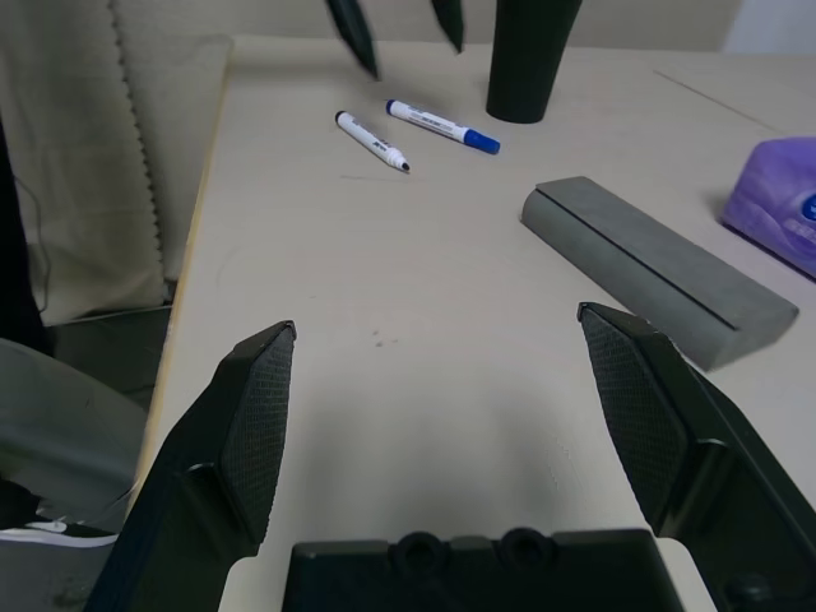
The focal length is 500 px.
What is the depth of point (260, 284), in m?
0.274
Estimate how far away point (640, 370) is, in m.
0.096
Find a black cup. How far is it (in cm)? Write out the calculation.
Pixel: (533, 28)
Edges: (493, 56), (559, 62)
Size in the image = √((559 - 493)² + (62 - 56)²) = 66 px
True size ≈ 6.3 cm
Distance from the camera = focal length × true size / size in the image = 500 × 6.3 / 66 = 47.7 cm
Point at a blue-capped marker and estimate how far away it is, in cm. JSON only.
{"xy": [398, 109], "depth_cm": 48.0}
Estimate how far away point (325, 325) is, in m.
0.253
